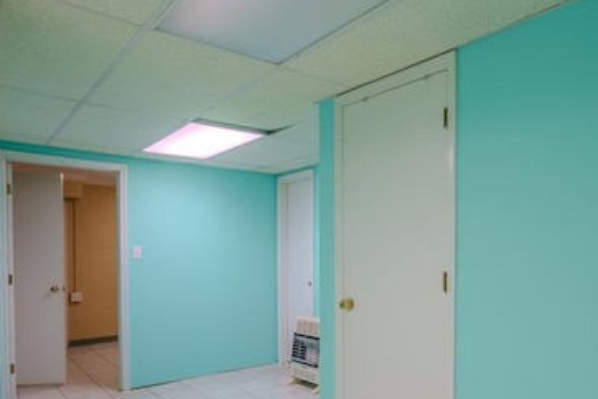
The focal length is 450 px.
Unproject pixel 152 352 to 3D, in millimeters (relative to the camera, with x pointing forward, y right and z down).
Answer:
(4922, -1478, 1609)

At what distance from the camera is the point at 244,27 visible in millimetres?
2232

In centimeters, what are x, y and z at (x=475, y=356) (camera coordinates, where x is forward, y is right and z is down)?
(201, 86, 76)

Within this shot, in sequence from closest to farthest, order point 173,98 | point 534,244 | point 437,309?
point 534,244
point 437,309
point 173,98

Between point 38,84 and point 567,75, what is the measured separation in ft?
9.54

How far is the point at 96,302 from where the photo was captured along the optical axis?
7.47m

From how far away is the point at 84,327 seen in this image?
7.35m

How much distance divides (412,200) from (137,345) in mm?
3619

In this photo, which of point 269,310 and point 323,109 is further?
point 269,310

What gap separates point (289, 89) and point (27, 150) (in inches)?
115

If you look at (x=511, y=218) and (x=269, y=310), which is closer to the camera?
(x=511, y=218)

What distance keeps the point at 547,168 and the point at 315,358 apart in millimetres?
3390

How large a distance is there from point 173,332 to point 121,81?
2967mm

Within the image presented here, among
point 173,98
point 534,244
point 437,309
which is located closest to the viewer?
point 534,244

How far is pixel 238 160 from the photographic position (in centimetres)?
507

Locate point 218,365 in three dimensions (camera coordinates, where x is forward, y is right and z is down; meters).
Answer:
(5.23, -0.89, 1.90)

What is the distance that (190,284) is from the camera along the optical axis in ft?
17.1

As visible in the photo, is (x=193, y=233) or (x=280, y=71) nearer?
(x=280, y=71)

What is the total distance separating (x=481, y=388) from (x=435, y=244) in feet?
2.48

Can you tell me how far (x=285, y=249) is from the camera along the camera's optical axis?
5.69 meters

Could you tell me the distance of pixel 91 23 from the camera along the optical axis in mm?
2292

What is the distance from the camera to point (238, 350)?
5350mm

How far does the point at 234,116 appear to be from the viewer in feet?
11.7
